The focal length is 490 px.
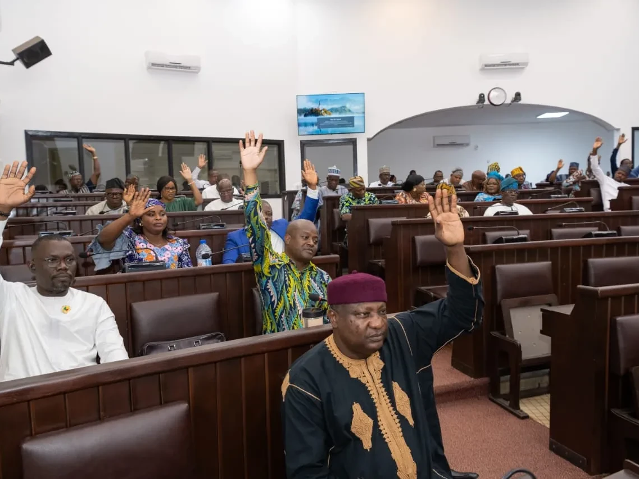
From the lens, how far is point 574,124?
14.4 metres

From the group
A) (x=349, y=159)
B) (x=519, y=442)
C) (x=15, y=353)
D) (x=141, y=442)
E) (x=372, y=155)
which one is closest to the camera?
(x=141, y=442)

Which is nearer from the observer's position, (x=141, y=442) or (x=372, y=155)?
(x=141, y=442)

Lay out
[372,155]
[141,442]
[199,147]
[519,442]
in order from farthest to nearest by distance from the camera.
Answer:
[372,155], [199,147], [519,442], [141,442]

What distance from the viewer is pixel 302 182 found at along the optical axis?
928 cm

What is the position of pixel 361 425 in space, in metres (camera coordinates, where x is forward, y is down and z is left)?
(1.43, 0.54, -0.12)

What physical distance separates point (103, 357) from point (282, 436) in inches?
32.8

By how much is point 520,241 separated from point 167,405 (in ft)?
9.68

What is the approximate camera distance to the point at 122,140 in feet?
27.3

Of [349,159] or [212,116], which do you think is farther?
[349,159]

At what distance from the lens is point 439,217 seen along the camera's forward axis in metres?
1.69

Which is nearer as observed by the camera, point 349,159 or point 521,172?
point 521,172

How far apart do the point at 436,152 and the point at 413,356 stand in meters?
13.3

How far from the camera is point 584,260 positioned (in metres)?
3.50

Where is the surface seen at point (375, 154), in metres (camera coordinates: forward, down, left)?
(14.03, -2.43, -1.59)

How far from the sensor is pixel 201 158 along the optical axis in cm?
636

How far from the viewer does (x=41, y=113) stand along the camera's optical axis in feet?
24.8

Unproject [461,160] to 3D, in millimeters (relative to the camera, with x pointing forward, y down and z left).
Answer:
(14304, -2291, -4136)

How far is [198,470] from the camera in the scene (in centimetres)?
155

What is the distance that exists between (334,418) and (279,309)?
1019mm

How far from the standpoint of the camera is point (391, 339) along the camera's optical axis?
1600mm

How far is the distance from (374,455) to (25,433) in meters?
0.95

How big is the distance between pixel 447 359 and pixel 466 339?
0.38 meters
